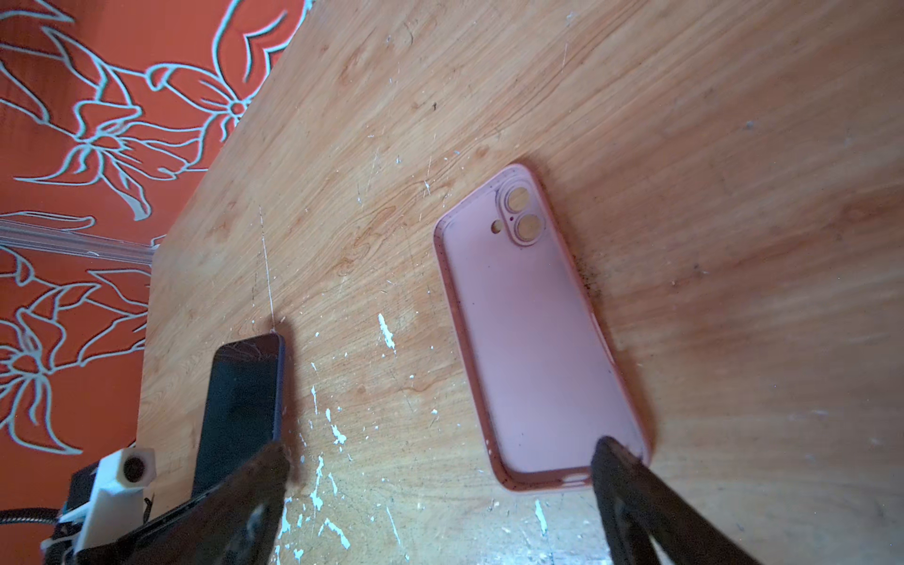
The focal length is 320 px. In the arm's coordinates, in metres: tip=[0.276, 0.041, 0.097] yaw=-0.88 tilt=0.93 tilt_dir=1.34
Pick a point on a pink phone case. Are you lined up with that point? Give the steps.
Pink phone case: pixel (533, 332)
Spot straight below the gripper: (541, 413)
Error right in the image ≈ -0.002 m
Error up in the image ≈ 0.037 m
Image right, in the arm's axes = (cos(yaw), sin(yaw)) = (cos(-0.88), sin(-0.88)) = (0.637, -0.771)
Image up, in the arm's axes = (-sin(yaw), cos(yaw)) = (0.771, 0.637)
Move = error right × image right + error up × image up = -0.002 × (0.637, -0.771) + 0.037 × (0.771, 0.637) = (0.027, 0.025) m
Goal = tip + move = (0.276, 0.041) + (0.027, 0.025) = (0.303, 0.066) m
Distance to move = √(0.027² + 0.025²) = 0.037 m
Lined up (within 0.02 m)? 0.037 ≥ 0.02, so no
